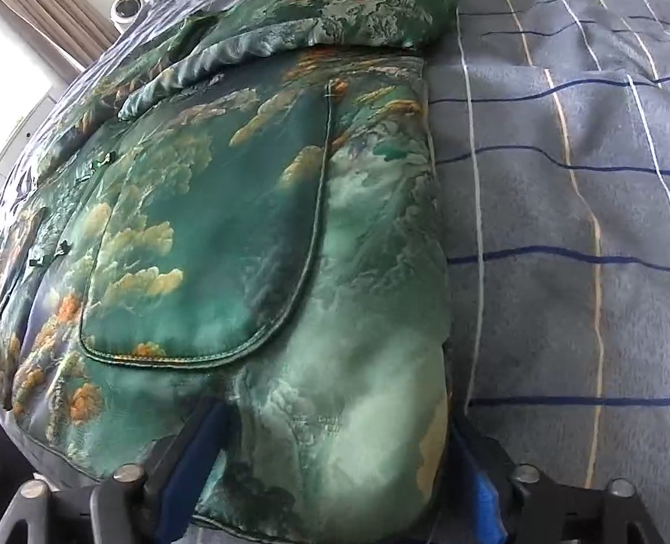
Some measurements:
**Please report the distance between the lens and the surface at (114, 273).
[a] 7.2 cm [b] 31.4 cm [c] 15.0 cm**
[c]

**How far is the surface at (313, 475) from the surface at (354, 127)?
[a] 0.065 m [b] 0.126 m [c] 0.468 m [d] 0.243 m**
[b]

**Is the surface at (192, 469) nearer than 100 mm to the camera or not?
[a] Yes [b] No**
[a]

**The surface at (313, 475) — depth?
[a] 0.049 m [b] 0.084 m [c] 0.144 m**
[b]

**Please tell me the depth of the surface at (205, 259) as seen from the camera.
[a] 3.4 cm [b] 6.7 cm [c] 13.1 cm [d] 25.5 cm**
[c]

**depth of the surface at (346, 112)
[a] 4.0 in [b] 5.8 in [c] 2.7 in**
[b]

